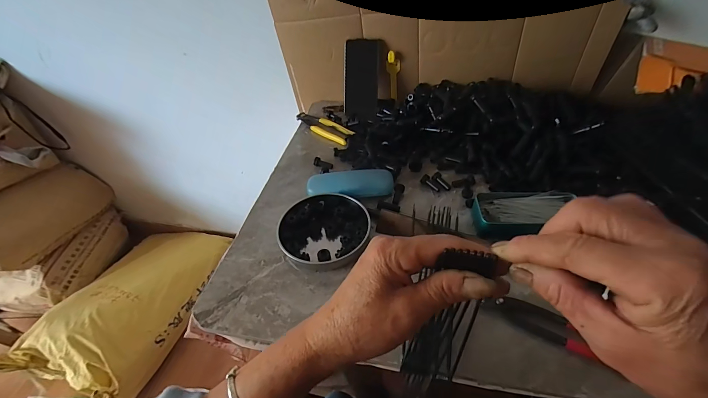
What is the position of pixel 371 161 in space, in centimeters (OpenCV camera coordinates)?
(3.4, -7.4, 62.5)

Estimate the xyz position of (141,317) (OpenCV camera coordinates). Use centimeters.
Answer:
(-71.6, 39.8, 106.5)

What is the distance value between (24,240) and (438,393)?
1.486m

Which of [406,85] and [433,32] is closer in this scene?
[433,32]

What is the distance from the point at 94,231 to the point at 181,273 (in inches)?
20.27

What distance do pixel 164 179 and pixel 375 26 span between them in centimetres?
114.9

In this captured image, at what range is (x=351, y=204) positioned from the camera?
520 millimetres

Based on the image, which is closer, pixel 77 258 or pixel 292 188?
pixel 292 188

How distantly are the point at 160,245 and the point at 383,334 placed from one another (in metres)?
1.515

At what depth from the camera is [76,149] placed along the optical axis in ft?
4.163

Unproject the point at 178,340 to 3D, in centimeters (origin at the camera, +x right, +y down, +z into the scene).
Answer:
(-64.1, 51.5, 115.3)

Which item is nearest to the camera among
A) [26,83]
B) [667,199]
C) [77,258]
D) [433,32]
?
[667,199]

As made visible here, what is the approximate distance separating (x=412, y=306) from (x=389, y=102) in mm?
682

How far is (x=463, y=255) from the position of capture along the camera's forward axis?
0.666 ft

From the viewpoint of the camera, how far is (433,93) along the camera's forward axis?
2.434ft

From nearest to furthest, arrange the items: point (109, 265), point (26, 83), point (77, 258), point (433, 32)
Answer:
point (433, 32) → point (26, 83) → point (77, 258) → point (109, 265)

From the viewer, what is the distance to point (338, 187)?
54.8 centimetres

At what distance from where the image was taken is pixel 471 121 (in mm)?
647

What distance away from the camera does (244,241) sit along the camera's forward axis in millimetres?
508

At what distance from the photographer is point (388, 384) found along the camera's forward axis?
998 millimetres

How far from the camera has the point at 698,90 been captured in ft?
1.987

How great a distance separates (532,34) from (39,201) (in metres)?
1.590

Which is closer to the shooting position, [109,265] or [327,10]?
[327,10]
